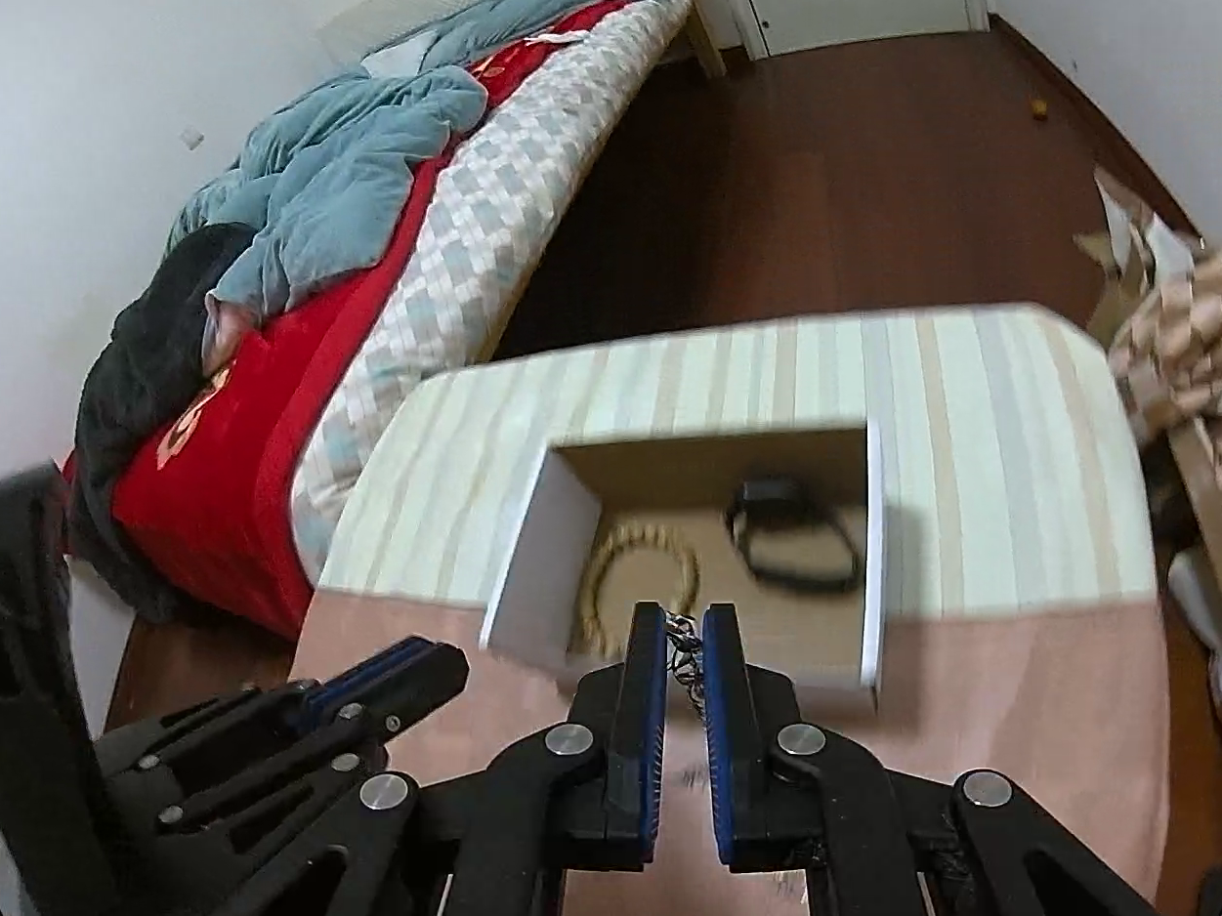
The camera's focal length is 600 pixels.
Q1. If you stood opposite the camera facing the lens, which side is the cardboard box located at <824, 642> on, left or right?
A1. left

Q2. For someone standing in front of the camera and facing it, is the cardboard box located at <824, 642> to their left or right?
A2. left

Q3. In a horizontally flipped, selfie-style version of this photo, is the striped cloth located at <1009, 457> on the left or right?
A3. left

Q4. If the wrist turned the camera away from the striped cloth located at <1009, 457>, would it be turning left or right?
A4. left

